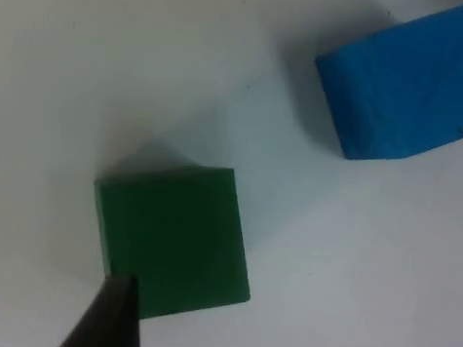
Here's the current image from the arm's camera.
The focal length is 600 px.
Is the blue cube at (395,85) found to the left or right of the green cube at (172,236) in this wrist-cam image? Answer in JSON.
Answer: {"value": "right"}
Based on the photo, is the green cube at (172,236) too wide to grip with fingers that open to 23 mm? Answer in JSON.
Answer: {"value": true}
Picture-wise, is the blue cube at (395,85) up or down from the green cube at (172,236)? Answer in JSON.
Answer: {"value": "up"}
